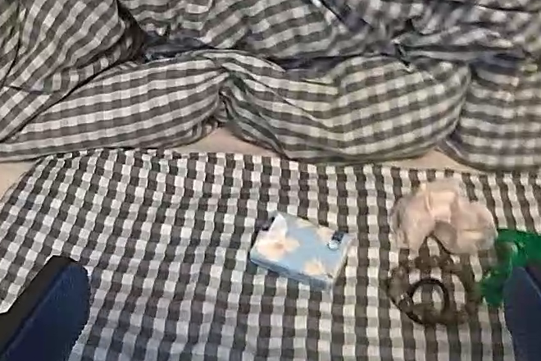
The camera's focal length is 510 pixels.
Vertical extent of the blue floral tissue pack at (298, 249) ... 2.1 centimetres
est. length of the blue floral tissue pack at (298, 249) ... 7.7 centimetres
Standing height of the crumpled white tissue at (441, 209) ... 5.6 centimetres
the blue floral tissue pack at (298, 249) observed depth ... 40.8 centimetres
